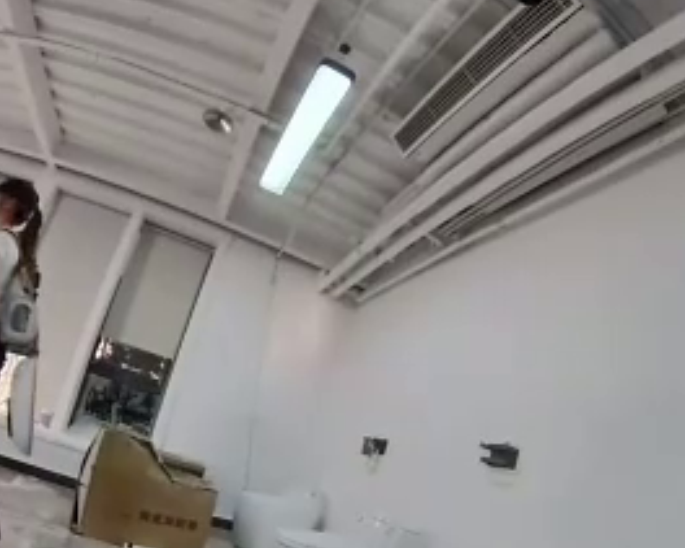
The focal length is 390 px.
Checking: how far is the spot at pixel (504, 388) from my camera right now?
Looks like 1.96 metres.
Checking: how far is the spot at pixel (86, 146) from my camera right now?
Looks like 3.40 metres.
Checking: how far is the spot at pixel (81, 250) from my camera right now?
Looks like 3.42 metres.
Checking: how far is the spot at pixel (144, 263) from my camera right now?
Looks like 3.69 metres.
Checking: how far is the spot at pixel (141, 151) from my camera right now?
Looks like 3.40 metres.
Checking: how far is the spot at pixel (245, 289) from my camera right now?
Looks like 3.90 metres.
